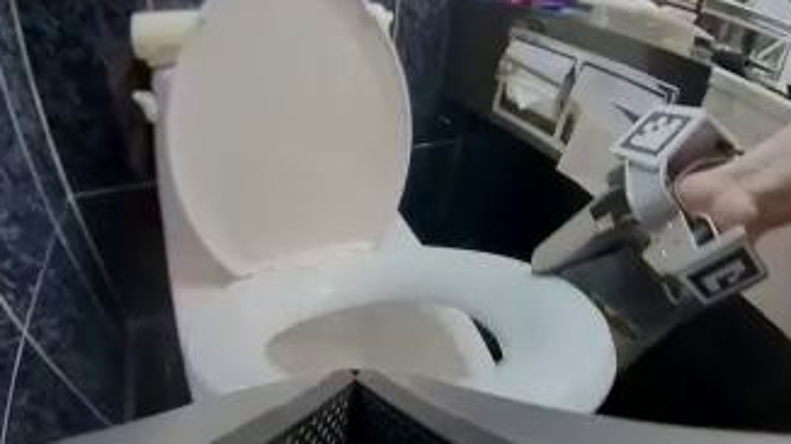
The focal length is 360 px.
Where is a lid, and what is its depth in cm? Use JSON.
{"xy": [289, 103], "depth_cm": 49.2}
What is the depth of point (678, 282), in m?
0.200
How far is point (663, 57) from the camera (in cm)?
36.8
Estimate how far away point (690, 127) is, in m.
0.220
